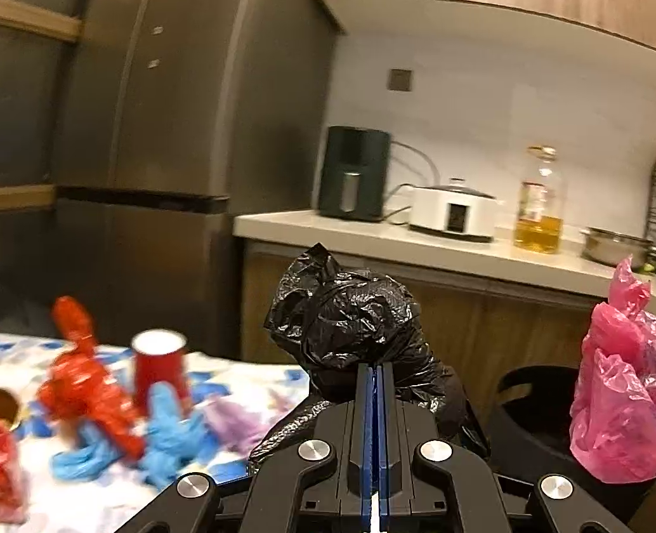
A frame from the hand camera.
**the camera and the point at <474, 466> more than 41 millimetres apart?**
yes

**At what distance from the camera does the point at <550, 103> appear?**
1178 millimetres

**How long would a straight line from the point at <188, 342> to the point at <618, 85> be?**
1739 millimetres

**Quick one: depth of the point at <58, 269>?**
1096 millimetres

